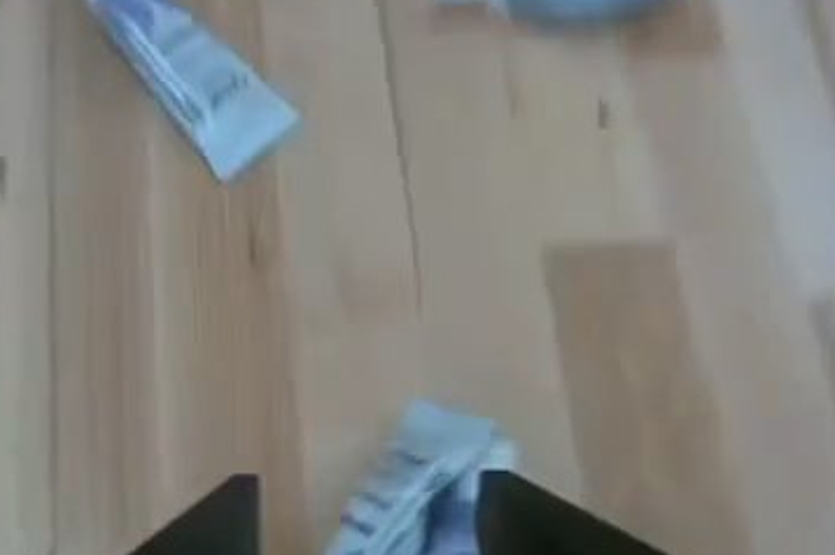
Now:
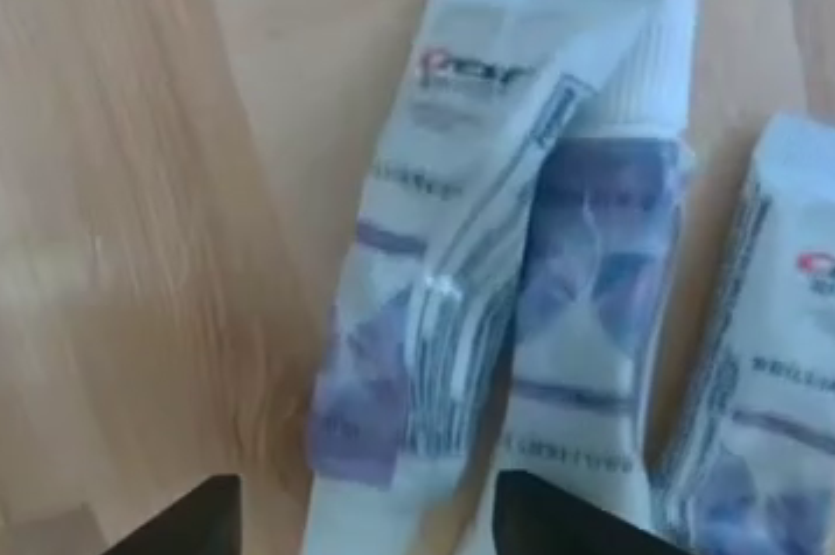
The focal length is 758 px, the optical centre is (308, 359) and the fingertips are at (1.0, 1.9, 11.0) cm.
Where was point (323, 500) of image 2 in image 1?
out of view
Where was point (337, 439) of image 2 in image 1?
out of view
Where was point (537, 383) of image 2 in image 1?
out of view
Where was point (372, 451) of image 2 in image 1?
out of view
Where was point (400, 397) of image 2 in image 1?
out of view
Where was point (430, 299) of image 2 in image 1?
out of view
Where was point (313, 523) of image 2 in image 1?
out of view
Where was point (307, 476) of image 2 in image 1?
out of view
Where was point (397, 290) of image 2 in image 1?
[357, 549]
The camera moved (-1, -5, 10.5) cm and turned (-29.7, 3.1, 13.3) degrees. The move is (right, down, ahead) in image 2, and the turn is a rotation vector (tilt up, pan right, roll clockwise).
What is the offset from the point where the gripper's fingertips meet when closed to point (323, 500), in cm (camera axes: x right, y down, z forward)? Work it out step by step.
In image 1: out of view, so can't triangulate
Depth ~ 11.6 cm
Right of the camera = (x - centre x) * depth / focal length = (323 - 308) * 11.6 / 758 = 0.2 cm
Down from the camera = (y - centre y) * depth / focal length = (500 - 359) * 11.6 / 758 = 2.2 cm
From the fingertips = (right, down, depth) - fingertips = (0.2, 2.2, 11.6) - (1.0, 1.9, 11.0) = (-0.8, 0.3, 0.6) cm
Is that point where the fingertips would close? maybe
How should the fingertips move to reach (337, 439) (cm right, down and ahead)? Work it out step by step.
In image 1: out of view, so can't triangulate
Depth ~ 11.1 cm
Right of the camera = (x - centre x) * depth / focal length = (337 - 308) * 11.1 / 758 = 0.4 cm
Down from the camera = (y - centre y) * depth / focal length = (439 - 359) * 11.1 / 758 = 1.2 cm
From the fingertips = (right, down, depth) - fingertips = (0.4, 1.2, 11.1) - (1.0, 1.9, 11.0) = (-0.6, -0.7, 0.1) cm
Is that point where the fingertips would close? yes
